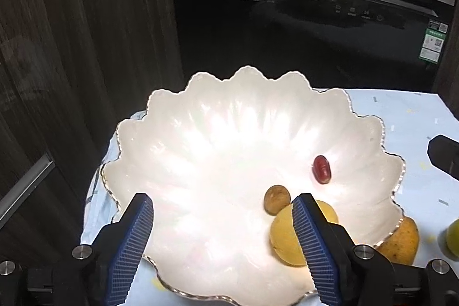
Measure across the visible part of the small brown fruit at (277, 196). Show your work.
True size ≈ 2.9 cm
Endpoints: (264, 209), (287, 189)
Apparent size = √((287 - 264)² + (209 - 189)²) = 30 px
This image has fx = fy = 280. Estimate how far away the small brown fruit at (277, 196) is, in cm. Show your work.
Distance = focal length × true size / apparent size = 280 × 2.9 / 30 = 27.1 cm
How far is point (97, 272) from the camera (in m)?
0.069
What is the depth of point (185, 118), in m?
0.326
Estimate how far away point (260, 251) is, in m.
0.233
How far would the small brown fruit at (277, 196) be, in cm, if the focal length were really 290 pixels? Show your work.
Distance = focal length × true size / apparent size = 290 × 2.9 / 30 = 28.0 cm
